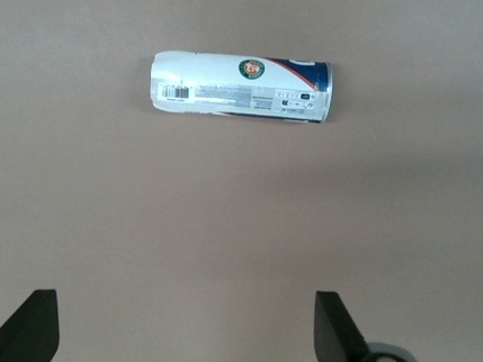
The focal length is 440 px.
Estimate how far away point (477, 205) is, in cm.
59.1
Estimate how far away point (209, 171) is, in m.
0.598
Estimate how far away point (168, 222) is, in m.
0.615
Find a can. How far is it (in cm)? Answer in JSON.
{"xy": [222, 84], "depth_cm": 50.3}
